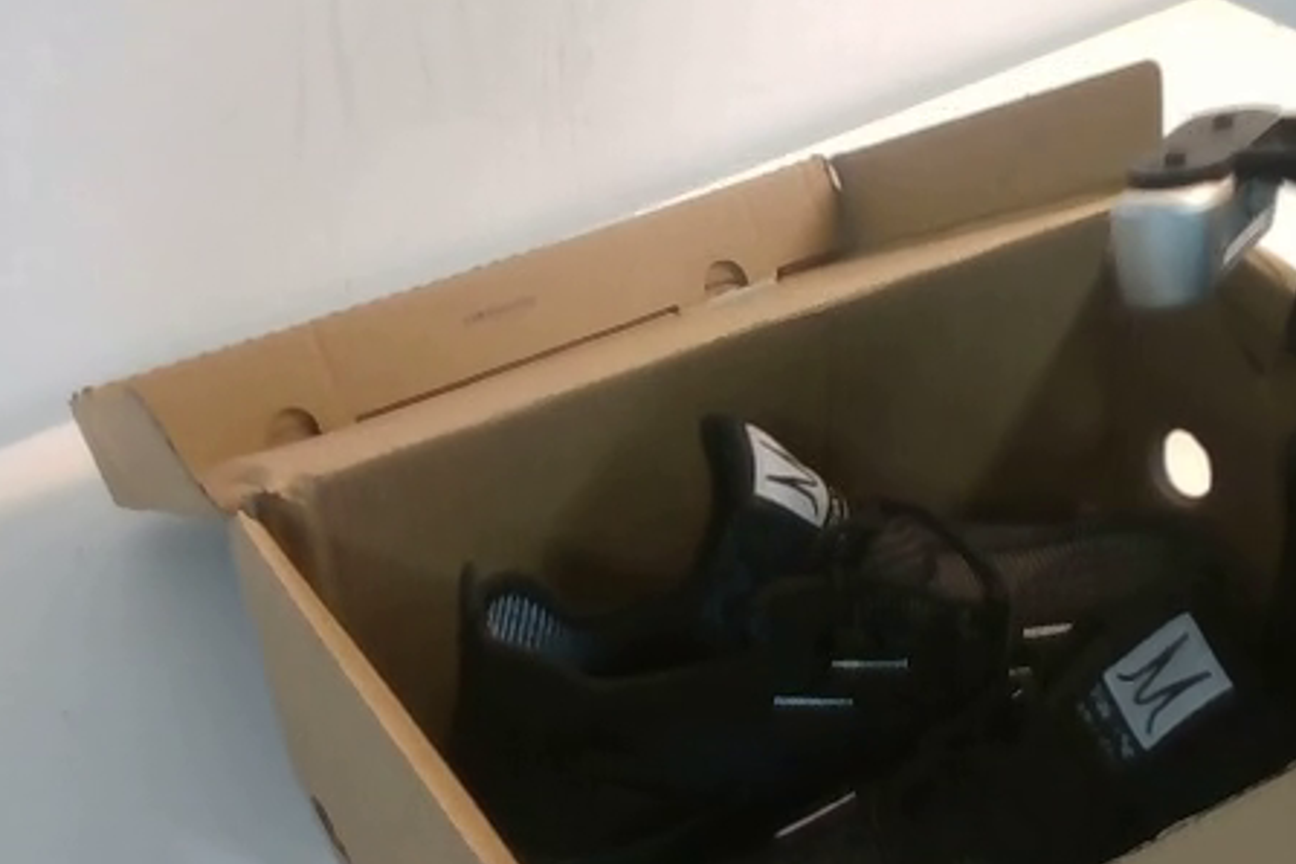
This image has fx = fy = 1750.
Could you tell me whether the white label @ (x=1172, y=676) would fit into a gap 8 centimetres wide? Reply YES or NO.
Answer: YES
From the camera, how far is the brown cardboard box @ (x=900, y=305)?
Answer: It's about 54.0 centimetres away.
